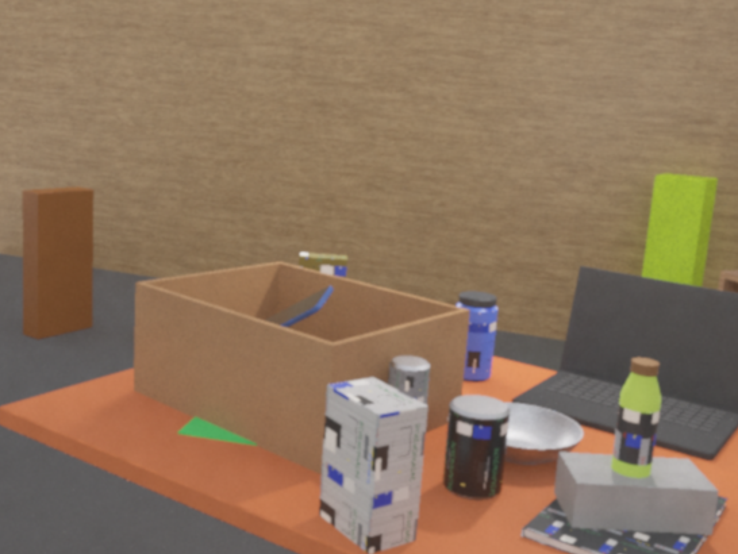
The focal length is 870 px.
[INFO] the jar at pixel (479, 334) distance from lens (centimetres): 147.6
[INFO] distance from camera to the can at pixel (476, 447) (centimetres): 104.4
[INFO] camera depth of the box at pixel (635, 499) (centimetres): 98.2
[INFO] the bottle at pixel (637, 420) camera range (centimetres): 98.7
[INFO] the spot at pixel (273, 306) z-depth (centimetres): 153.3
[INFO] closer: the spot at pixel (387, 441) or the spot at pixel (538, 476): spot at pixel (387, 441)
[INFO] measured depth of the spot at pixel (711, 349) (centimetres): 142.8
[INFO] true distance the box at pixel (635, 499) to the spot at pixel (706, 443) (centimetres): 33.8
